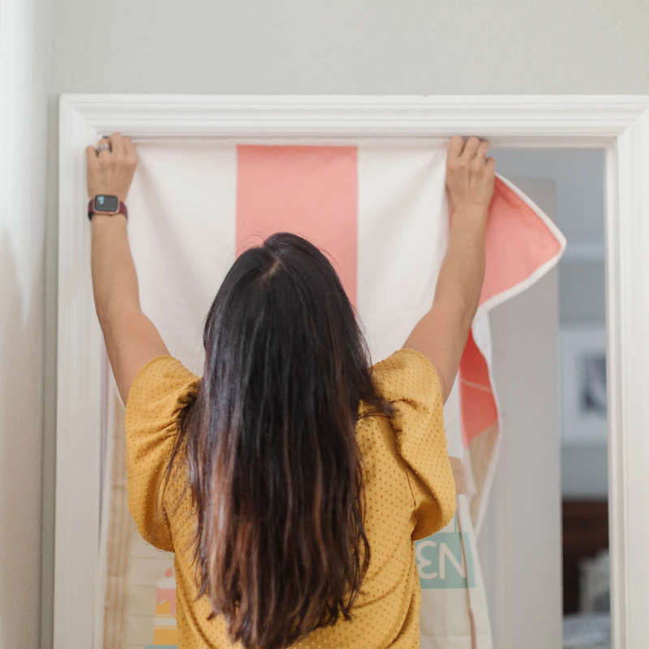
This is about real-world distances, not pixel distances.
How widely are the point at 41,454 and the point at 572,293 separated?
12.4ft

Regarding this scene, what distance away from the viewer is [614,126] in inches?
43.7

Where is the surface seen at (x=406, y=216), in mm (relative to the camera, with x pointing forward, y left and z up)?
(1172, -166, 218)

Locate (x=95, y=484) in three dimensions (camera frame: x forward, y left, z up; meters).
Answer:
(1.09, 0.43, -0.30)

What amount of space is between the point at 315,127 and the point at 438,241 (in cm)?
33

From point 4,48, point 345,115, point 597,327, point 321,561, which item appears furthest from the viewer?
point 597,327

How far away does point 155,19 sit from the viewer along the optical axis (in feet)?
3.59

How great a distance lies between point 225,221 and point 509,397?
4.67 ft

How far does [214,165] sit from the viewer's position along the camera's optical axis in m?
1.16

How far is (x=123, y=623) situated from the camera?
3.71ft

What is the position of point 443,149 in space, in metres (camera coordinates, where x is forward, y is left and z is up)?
(1.14, -0.23, 0.34)

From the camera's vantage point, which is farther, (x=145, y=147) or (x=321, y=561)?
(x=145, y=147)

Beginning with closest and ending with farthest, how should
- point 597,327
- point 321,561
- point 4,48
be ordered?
point 321,561 → point 4,48 → point 597,327

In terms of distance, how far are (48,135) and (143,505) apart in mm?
743

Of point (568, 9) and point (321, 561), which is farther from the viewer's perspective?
point (568, 9)

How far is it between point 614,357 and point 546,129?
46cm

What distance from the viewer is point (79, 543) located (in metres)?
1.08

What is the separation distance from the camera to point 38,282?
3.52ft

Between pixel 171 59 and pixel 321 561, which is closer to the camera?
pixel 321 561

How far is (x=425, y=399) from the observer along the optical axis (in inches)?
30.1

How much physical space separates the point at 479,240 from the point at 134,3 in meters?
0.79

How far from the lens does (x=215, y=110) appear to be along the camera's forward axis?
3.57 ft

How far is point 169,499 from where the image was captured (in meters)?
0.76
